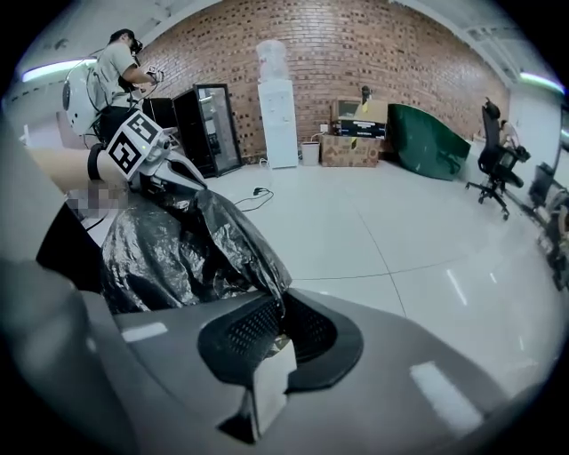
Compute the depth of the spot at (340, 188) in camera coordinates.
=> 88.9 cm
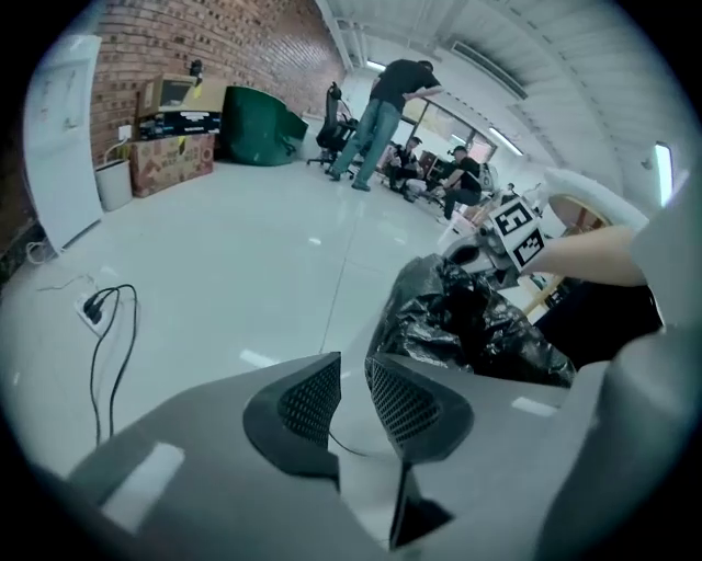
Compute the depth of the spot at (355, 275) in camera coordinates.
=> 62.8 cm
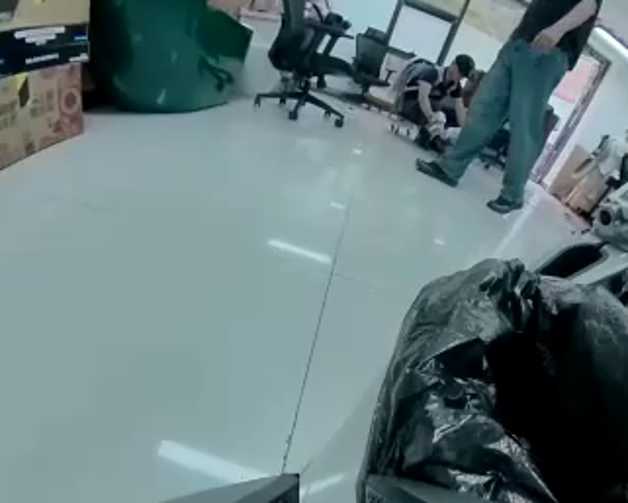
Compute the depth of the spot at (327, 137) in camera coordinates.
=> 187.3 cm
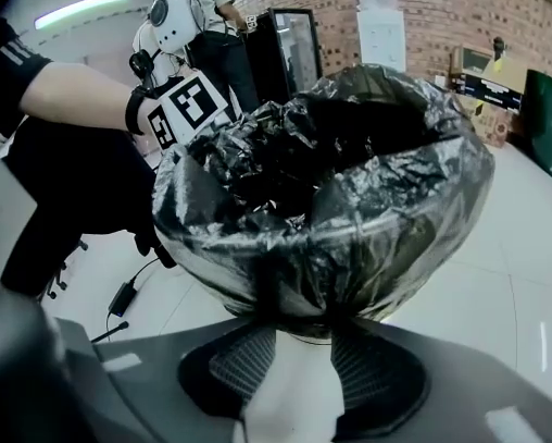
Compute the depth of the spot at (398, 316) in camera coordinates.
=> 22.7 cm
